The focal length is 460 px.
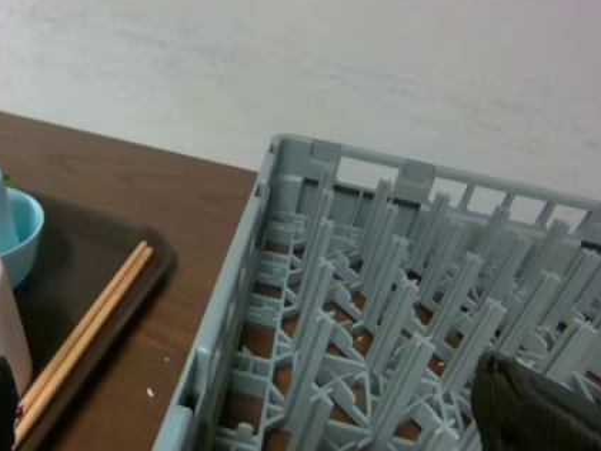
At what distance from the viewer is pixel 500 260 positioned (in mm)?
479

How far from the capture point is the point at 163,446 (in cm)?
15.2

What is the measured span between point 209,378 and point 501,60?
0.492 meters

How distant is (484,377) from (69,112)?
2.126ft

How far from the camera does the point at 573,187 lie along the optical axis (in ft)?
1.963

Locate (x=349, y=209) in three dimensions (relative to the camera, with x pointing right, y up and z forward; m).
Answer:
(0.047, 0.017, 0.486)

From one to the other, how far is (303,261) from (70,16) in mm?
430

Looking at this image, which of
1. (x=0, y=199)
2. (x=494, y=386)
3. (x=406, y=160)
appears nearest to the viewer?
(x=494, y=386)

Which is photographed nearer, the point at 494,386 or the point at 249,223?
the point at 494,386

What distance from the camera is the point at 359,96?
1.859ft

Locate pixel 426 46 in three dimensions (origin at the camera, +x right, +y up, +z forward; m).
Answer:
(0.137, 0.199, 0.537)

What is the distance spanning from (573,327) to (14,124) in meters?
0.655

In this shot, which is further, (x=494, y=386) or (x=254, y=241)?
(x=254, y=241)

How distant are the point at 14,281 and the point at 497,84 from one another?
52.6cm

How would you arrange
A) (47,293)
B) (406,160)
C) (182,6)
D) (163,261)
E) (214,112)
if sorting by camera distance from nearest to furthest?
(47,293) < (163,261) < (406,160) < (182,6) < (214,112)

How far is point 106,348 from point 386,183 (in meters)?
0.291

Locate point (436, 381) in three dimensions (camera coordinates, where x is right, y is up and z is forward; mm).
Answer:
(93, -109, 338)

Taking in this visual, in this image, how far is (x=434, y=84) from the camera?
0.556 meters

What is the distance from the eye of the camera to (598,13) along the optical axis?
0.515 metres

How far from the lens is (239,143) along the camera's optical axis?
604 millimetres

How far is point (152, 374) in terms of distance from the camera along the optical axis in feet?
0.954

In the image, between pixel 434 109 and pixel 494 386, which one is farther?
pixel 434 109

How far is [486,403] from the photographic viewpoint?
88mm
